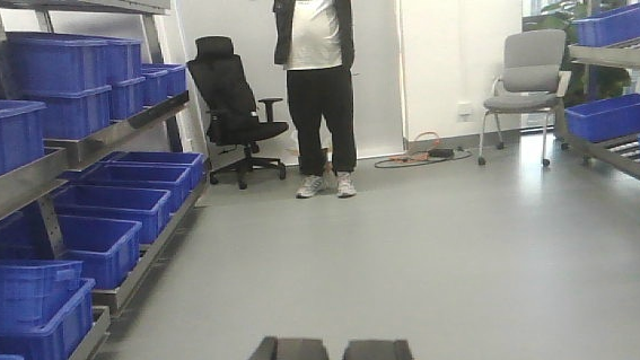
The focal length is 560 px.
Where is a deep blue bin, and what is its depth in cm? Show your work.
Pixel: (15, 293)
Opposite edges: (25, 261), (25, 328)
Size in the image = 328 - 261 = 67 px
True size ≈ 17.7 cm
Depth = focal length × true size / size in the image = 560 × 17.7 / 67 = 147.9 cm
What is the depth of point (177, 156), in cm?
339.1
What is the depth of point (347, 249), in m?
2.67
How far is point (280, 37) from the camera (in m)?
3.28
